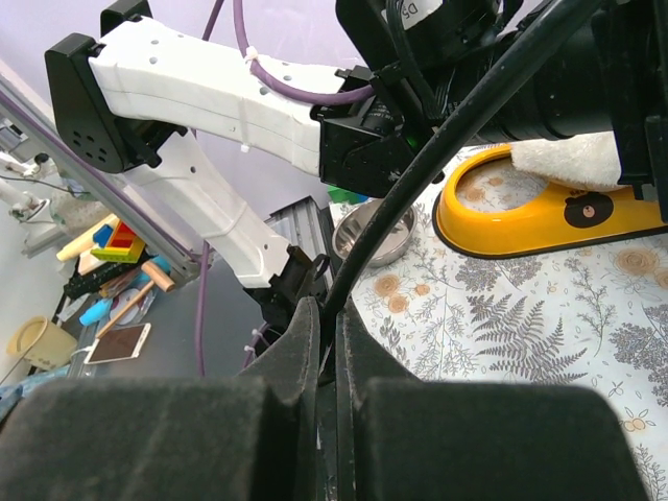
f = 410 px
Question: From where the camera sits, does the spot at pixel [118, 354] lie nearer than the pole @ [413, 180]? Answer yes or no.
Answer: No.

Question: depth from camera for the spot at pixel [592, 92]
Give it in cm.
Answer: 17.0 cm.

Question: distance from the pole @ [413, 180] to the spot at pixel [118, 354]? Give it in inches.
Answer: 32.7 in.

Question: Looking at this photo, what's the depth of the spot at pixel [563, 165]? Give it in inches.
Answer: 18.0 in.

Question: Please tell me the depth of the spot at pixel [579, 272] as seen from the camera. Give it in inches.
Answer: 19.0 in.

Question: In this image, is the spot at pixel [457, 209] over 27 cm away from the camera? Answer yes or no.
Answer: Yes.

